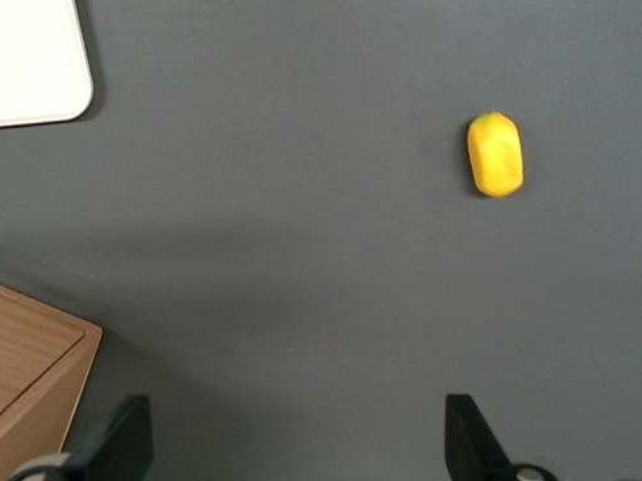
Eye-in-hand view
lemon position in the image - <496, 154>
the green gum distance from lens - No green gum visible
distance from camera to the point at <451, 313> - 56.3 centimeters
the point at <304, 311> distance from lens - 56.7 centimeters
